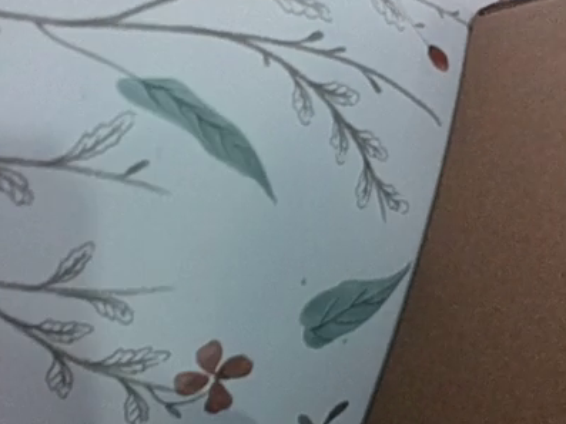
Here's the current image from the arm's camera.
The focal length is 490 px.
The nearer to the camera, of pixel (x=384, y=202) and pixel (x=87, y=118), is pixel (x=87, y=118).
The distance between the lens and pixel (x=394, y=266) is 11 cm.
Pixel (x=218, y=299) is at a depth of 9 cm.
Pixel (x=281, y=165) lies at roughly 9 cm from the camera.
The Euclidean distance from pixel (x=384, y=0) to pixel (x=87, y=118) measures 7 cm.
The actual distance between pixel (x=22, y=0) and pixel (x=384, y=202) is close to 8 cm.
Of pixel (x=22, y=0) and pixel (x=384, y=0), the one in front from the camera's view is pixel (x=22, y=0).
